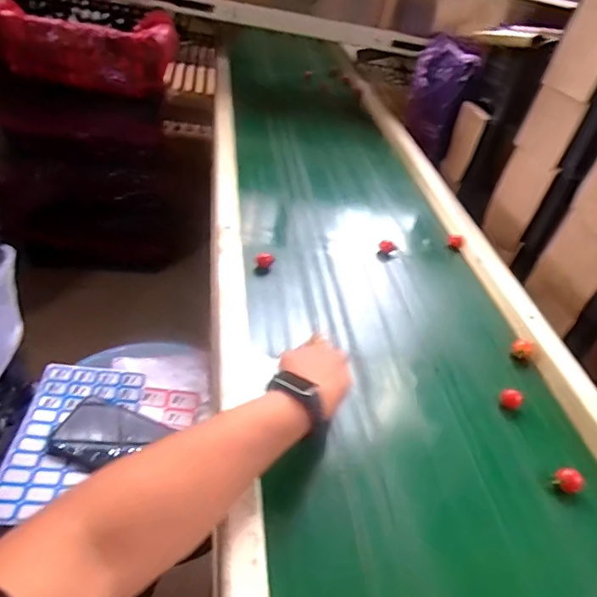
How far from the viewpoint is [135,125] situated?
117.6 cm

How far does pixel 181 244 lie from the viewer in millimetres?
1508

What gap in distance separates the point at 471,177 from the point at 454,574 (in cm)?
88.5

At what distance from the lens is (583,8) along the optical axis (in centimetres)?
82.5

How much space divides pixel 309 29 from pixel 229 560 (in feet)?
4.361

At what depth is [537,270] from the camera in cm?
92.7

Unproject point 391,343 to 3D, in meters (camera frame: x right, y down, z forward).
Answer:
(0.123, 0.060, 0.651)

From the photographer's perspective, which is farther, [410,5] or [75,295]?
[410,5]

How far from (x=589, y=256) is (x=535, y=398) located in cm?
32.7

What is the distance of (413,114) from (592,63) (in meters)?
0.572

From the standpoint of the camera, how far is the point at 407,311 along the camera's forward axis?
70.5cm

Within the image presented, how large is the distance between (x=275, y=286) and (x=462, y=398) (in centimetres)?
29.0

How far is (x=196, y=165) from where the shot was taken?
1.448 metres

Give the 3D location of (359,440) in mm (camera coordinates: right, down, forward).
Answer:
(64, 149, 515)

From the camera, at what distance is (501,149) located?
103.2 centimetres

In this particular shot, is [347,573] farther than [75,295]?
No

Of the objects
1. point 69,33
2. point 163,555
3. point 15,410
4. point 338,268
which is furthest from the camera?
point 69,33

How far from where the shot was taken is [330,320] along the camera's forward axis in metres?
0.653

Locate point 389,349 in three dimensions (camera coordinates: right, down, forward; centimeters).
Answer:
(11.9, 6.7, 64.1)

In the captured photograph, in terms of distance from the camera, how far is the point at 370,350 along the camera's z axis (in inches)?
25.01

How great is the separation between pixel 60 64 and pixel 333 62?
80.6cm

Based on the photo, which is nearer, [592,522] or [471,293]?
[592,522]

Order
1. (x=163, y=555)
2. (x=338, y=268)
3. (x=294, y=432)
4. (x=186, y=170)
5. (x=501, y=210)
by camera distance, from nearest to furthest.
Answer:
(x=163, y=555) → (x=294, y=432) → (x=338, y=268) → (x=501, y=210) → (x=186, y=170)
